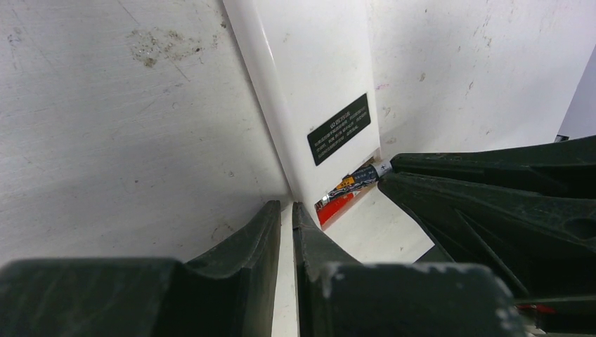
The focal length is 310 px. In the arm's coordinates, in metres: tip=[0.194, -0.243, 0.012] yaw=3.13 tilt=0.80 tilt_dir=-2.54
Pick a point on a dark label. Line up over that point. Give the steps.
Dark label: at (338, 130)
Spot straight below the gripper: (279, 201)
Gap right in the image ~ 0.019 m
Gap up in the image ~ 0.039 m
Image right, in the arm's axes = (cos(yaw), sin(yaw)) = (cos(3.13), sin(3.13)) = (-1.000, 0.012)
Image up, in the arm's axes = (-sin(yaw), cos(yaw)) = (-0.012, -1.000)
Move = gap right * image right + gap up * image up = 0.019 * (-1.000, 0.012) + 0.039 * (-0.012, -1.000) = (-0.019, -0.039) m
Target = tip + move = (0.194, -0.243) + (-0.019, -0.039) = (0.175, -0.282) m
Length of the move = sqrt((-0.019)**2 + (-0.039)**2) = 0.043 m
Lined up before the move (within 0.02 m)? 0.043 >= 0.02, so no
